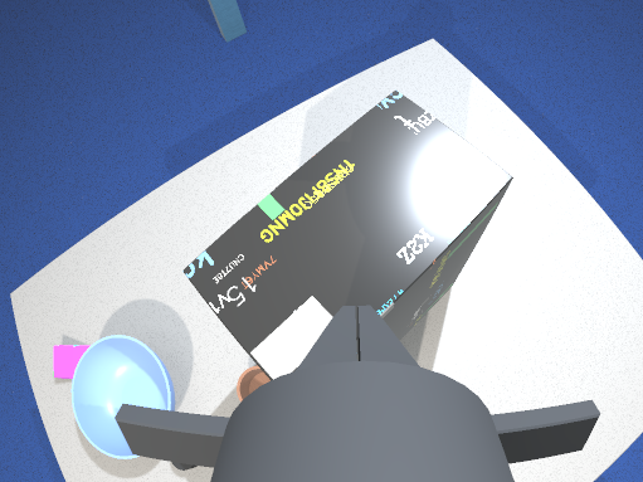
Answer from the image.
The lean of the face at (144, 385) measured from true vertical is 90°.
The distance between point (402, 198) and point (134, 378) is 0.382 m.
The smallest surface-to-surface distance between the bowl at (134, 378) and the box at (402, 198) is 0.116 m.
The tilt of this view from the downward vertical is 23°.
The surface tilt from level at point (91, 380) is 63°.
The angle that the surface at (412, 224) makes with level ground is 0°.
